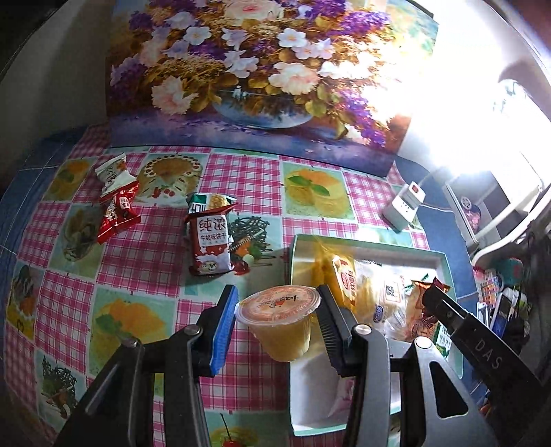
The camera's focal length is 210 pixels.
**Order the red milk-biscuit packet at (210,246) and the orange jelly cup at (280,323) by distance to the camera: which is closest?
A: the orange jelly cup
B: the red milk-biscuit packet**
A: the orange jelly cup

**i need the depth for the white tray at (365,248)
A: 27 centimetres
B: 41 centimetres
C: 93 centimetres
D: 62 centimetres**
A: 27 centimetres

**When you look at this picture and think about how far things are from the camera, which would you say is nearer, the spot at pixel (397,182) or the flower painting at (254,69)?
A: the spot at pixel (397,182)
B: the flower painting at (254,69)**
B: the flower painting at (254,69)

